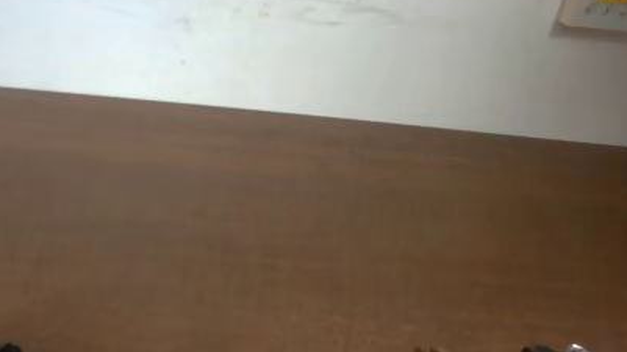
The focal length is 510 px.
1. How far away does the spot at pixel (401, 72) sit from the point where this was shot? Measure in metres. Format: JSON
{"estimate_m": 0.614}
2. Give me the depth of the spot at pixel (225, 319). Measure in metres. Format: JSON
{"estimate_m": 0.326}
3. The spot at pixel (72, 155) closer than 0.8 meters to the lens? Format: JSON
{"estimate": true}
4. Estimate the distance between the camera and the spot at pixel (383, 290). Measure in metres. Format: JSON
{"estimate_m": 0.377}
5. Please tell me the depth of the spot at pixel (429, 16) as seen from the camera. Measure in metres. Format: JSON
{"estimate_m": 0.584}
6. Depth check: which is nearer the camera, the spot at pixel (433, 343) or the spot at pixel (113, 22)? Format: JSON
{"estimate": "spot at pixel (433, 343)"}
